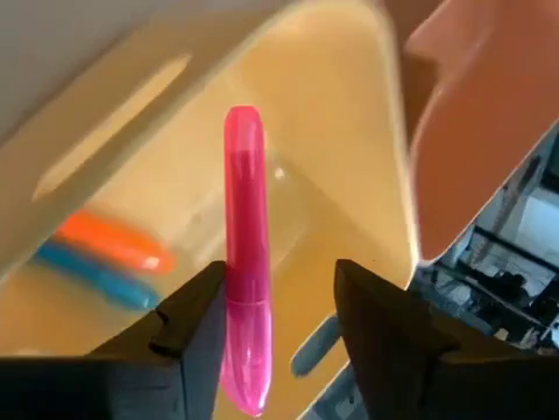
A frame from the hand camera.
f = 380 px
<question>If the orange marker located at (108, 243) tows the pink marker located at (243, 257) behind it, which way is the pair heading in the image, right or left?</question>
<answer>left</answer>
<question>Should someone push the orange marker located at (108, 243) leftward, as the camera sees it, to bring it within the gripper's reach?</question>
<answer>no</answer>
